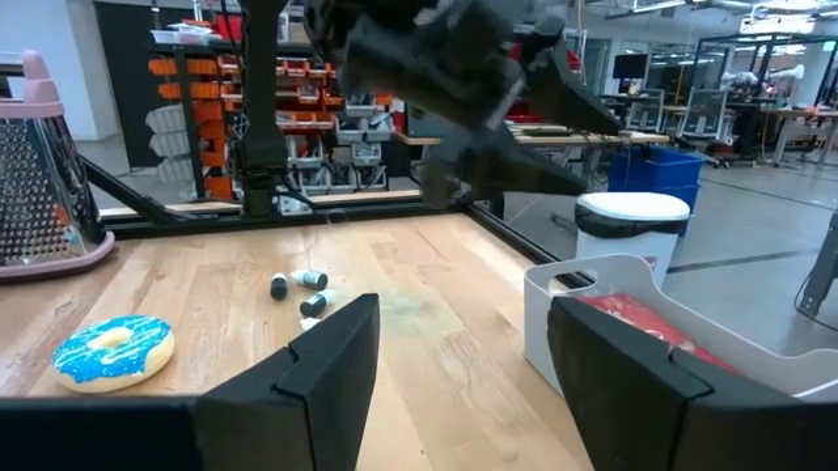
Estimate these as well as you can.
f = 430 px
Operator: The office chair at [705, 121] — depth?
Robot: 4.750 m
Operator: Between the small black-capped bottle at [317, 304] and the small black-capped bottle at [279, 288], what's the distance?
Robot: 0.067 m
